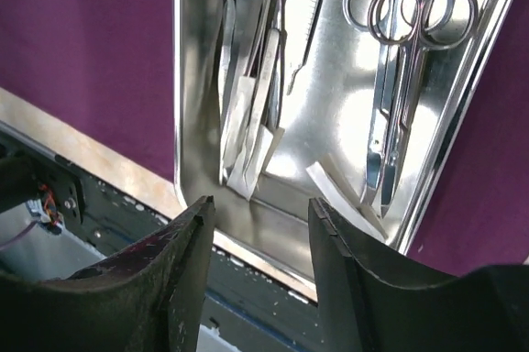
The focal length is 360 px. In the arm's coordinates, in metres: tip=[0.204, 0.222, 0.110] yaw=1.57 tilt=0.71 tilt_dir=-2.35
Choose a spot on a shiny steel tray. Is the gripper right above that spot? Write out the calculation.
Shiny steel tray: pixel (327, 110)
Going straight down, the gripper lands at: (341, 134)
Error right in the image ≈ -0.010 m
Error up in the image ≈ 0.014 m
Image right, in the arm's axes = (cos(yaw), sin(yaw)) = (cos(1.57), sin(1.57)) = (0.001, 1.000)
Image up, in the arm's axes = (-sin(yaw), cos(yaw)) = (-1.000, 0.001)
Move = error right * image right + error up * image up = -0.010 * (0.001, 1.000) + 0.014 * (-1.000, 0.001) = (-0.014, -0.010) m
Goal = tip + move = (0.204, 0.222) + (-0.014, -0.010) = (0.190, 0.212) m
Length of the move = sqrt((-0.014)^2 + (-0.010)^2) = 0.017 m
Lined up (within 0.02 m)? 0.017 < 0.02, so yes
